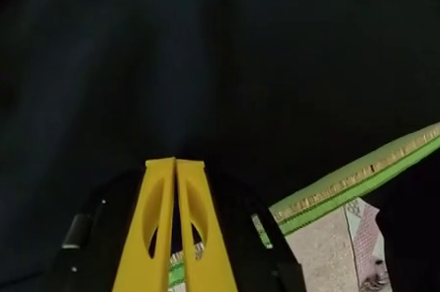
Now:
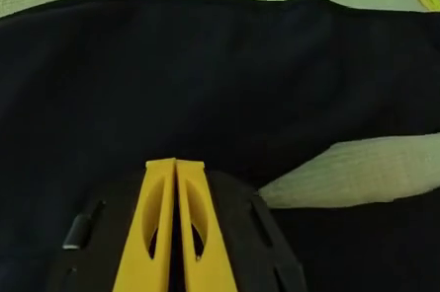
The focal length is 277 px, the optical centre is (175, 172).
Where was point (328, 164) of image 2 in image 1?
out of view
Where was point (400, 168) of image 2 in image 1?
out of view
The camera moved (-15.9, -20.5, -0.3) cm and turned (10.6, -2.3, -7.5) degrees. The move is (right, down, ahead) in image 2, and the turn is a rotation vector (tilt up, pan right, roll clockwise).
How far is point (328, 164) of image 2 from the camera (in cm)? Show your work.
In image 1: out of view, so can't triangulate
Estimated depth ≈ 28.0 cm
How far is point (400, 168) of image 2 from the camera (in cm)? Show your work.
In image 1: out of view, so can't triangulate
Estimated depth ≈ 29.2 cm
